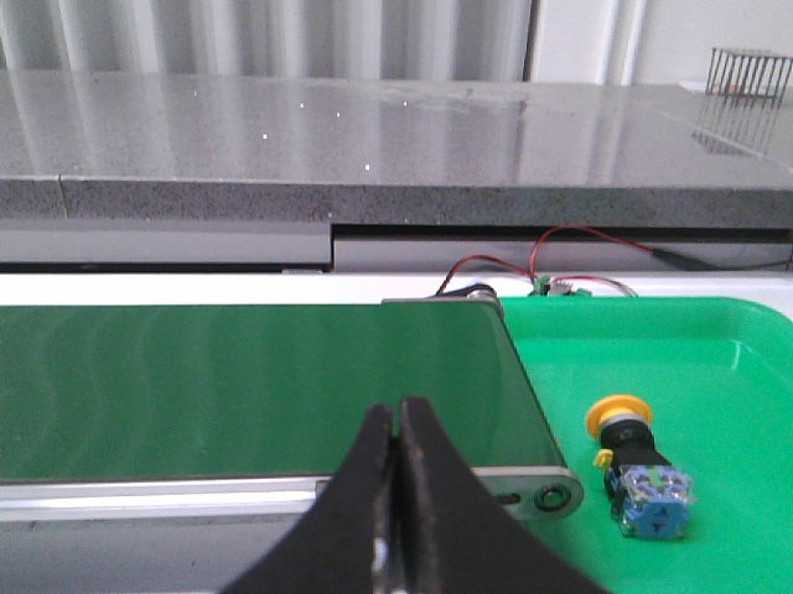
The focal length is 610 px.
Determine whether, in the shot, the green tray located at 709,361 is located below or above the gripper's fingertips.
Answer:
above
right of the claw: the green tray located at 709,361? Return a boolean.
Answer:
true
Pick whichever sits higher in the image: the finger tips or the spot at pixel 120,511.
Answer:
the finger tips
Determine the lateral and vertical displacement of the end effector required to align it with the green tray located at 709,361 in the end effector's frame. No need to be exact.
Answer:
right 23 centimeters and down 15 centimeters
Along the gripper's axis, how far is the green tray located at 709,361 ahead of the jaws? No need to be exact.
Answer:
32 centimeters
